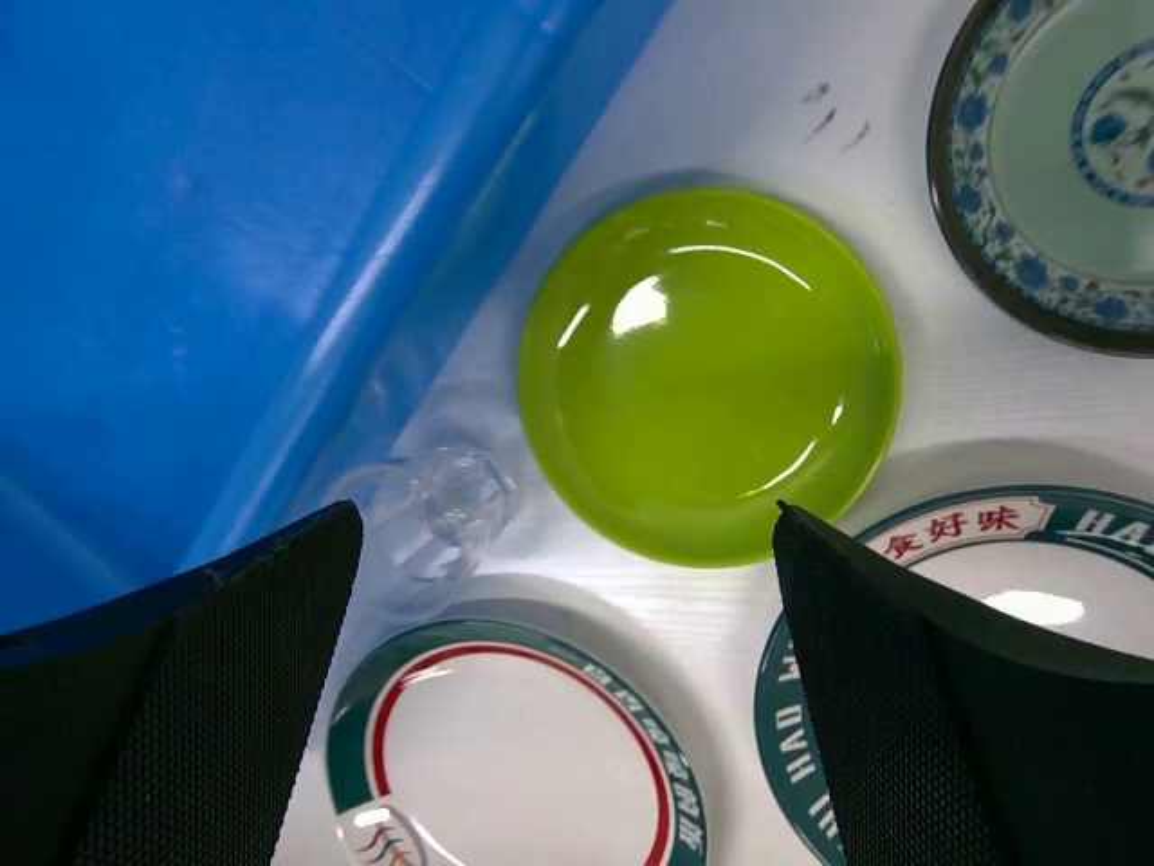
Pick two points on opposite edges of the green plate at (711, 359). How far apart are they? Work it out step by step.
Physical size ≈ 15.0 cm
Edge pixels: (545, 470), (872, 280)
Size in the image = √((872 - 545)² + (470 - 280)²) = 378 px
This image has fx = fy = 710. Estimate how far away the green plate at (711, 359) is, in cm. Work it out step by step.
Distance = focal length × physical size / size in the image = 710 × 15.0 / 378 = 28.2 cm
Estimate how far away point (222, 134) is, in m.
0.325
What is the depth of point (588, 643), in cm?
33.1
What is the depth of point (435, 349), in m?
0.300
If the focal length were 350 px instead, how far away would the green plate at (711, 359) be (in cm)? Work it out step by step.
Distance = focal length × physical size / size in the image = 350 × 15.0 / 378 = 13.9 cm
